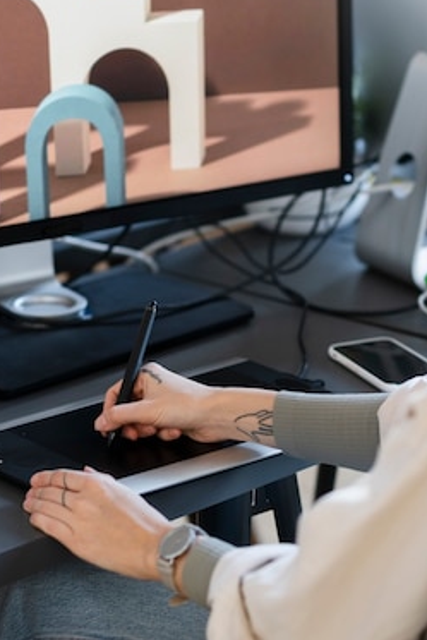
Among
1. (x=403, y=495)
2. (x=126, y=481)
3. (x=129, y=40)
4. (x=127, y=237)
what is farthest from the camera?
(x=127, y=237)

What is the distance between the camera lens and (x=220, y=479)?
1.44 metres

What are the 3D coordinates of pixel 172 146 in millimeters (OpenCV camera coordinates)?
(-47, -198, 1764)

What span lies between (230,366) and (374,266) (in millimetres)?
378

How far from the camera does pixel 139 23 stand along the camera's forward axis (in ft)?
5.59

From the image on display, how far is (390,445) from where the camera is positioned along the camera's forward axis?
1029mm

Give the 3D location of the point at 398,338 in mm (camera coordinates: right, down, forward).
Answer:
(213, 22, 1766)

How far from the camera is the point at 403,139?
1.94 metres

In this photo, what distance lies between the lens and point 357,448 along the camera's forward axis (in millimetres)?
1443

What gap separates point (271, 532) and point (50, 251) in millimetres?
1039

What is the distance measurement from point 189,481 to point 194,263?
64 cm

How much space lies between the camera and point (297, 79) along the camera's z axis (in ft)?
6.05

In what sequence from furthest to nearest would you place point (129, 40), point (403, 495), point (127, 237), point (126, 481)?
point (127, 237)
point (129, 40)
point (126, 481)
point (403, 495)

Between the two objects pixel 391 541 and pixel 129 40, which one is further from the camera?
pixel 129 40

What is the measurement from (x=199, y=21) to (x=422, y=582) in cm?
91

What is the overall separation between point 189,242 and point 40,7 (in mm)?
519

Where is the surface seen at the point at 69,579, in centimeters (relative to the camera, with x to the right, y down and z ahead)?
(-14, 25, 147)

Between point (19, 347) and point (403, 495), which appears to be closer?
point (403, 495)

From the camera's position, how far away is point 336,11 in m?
1.85

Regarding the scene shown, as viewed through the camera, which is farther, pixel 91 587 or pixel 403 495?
pixel 91 587

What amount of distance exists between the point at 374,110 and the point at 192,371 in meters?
0.67

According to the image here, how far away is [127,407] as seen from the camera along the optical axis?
57.8 inches

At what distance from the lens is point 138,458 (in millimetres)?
1445
